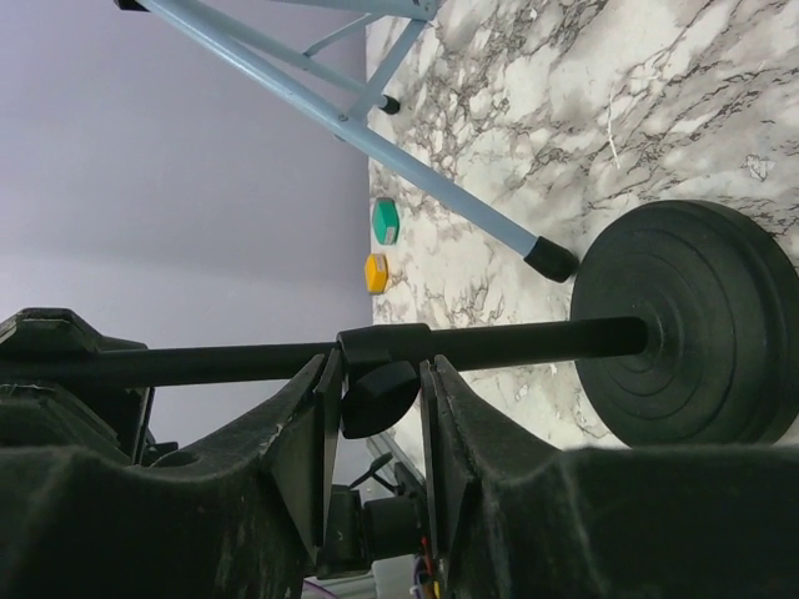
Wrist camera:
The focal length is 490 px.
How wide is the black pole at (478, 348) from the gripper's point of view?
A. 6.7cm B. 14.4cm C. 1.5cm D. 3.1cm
C
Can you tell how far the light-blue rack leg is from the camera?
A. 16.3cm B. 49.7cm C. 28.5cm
C
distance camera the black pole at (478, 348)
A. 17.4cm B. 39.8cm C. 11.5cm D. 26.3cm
A
